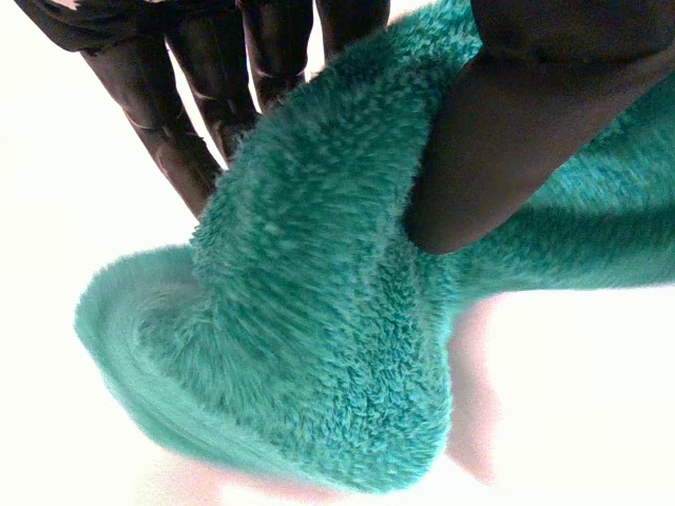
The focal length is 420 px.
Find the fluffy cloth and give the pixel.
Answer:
(317,336)

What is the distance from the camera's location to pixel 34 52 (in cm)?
46.6
